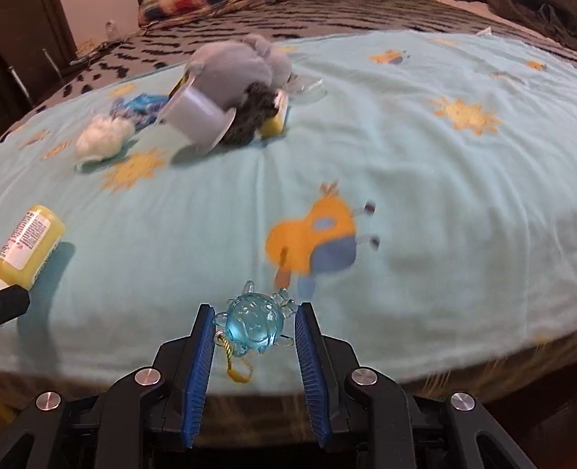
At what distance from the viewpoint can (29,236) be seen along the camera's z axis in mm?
160

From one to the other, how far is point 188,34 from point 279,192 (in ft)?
3.722

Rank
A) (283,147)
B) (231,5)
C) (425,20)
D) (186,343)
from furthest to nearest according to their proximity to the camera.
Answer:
(231,5)
(425,20)
(283,147)
(186,343)

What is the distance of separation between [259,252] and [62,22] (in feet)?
7.555

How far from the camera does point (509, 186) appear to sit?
0.169 metres

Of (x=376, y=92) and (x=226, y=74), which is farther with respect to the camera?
(x=376, y=92)

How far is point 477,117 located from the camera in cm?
22.9

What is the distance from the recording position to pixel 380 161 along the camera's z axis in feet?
0.647

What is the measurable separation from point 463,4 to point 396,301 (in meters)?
1.477

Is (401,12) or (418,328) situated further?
(401,12)

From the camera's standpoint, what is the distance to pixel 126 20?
1.512 metres

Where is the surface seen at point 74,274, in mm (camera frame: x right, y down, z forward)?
(-133, 26, 177)

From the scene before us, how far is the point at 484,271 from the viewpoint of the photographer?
15.3cm

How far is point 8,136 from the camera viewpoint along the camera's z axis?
1.589ft

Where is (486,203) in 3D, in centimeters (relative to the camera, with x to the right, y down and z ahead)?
(11.2, -1.7, 16.4)

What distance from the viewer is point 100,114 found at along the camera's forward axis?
0.423m

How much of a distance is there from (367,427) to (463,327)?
11.1 centimetres

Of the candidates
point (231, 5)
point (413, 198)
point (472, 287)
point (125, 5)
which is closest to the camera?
point (472, 287)

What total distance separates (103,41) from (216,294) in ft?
7.079

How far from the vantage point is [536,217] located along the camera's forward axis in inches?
6.12

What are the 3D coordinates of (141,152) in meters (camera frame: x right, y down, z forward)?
(-0.136, -0.077, 0.284)

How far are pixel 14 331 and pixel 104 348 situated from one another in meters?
0.083
